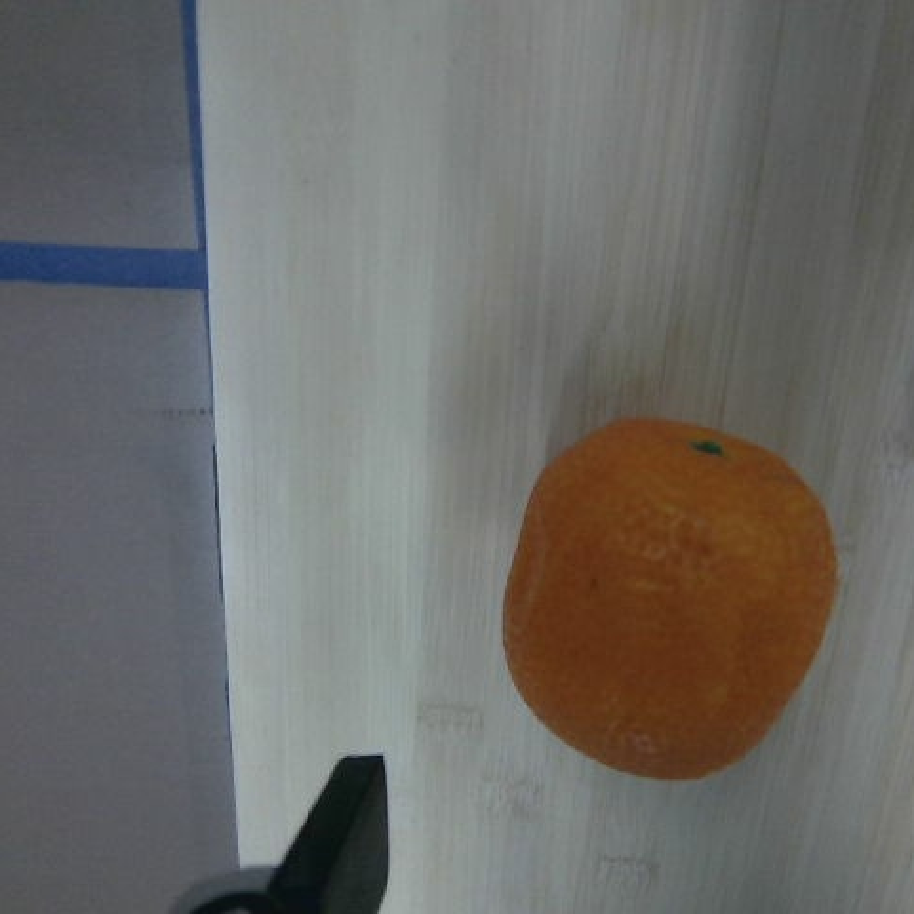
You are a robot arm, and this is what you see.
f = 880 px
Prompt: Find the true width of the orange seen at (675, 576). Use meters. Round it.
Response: 0.06 meters

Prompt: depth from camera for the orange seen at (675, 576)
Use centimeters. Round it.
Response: 16 centimeters

